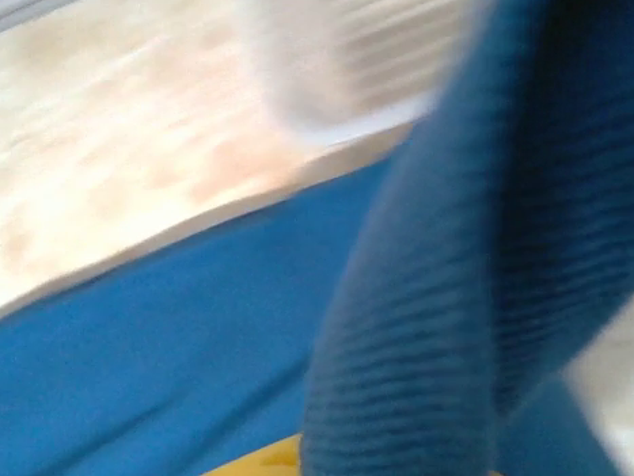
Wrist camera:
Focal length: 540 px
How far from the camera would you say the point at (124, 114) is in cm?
49.5
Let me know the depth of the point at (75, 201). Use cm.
50.7
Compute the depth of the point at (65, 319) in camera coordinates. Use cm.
49.3
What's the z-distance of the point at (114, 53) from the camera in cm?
50.1
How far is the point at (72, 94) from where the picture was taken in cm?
51.4
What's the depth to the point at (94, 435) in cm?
47.8
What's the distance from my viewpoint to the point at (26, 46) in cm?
53.5
